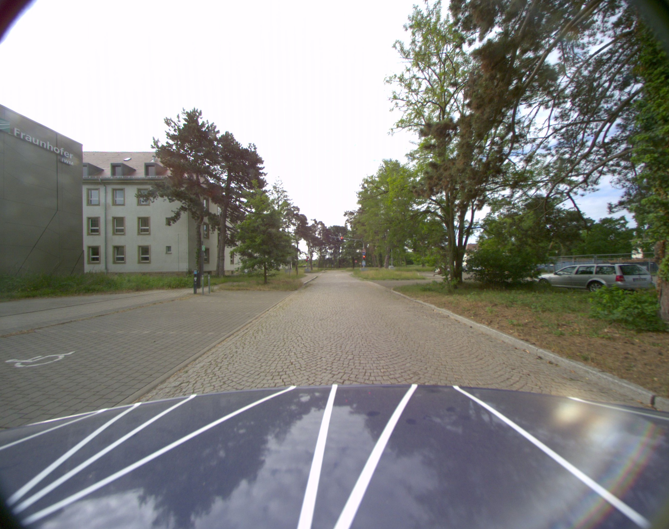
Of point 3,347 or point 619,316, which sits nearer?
point 619,316

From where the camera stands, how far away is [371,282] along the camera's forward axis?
24.5 m

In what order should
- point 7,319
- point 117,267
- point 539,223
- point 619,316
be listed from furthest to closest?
1. point 117,267
2. point 539,223
3. point 7,319
4. point 619,316

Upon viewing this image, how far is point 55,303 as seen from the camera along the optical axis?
1014 centimetres

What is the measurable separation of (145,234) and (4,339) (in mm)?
27837

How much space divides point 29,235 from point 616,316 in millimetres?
24803

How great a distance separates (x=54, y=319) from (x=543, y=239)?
1937cm

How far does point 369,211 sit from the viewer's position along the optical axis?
16.4 metres

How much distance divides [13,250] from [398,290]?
70.9 feet

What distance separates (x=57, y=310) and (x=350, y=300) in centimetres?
1139

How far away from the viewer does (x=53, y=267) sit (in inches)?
581

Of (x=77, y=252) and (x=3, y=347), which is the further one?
(x=77, y=252)

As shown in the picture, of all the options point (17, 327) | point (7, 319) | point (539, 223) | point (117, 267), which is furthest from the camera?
point (117, 267)

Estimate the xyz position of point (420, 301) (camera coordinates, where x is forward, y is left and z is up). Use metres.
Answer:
(10.48, -3.85, -1.63)

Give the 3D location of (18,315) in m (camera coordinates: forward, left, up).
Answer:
(7.92, 10.57, -1.69)

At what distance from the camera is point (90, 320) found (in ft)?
24.2

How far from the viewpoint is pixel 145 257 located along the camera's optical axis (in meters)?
33.8

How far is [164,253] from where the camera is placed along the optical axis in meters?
28.4

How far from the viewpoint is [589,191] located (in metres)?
8.50

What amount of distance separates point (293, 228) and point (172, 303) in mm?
51621

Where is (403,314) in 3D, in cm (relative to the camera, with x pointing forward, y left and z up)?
(798, -235, -170)

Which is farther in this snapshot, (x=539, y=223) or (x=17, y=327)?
(x=539, y=223)

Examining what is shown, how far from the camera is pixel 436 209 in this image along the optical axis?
14.9 meters
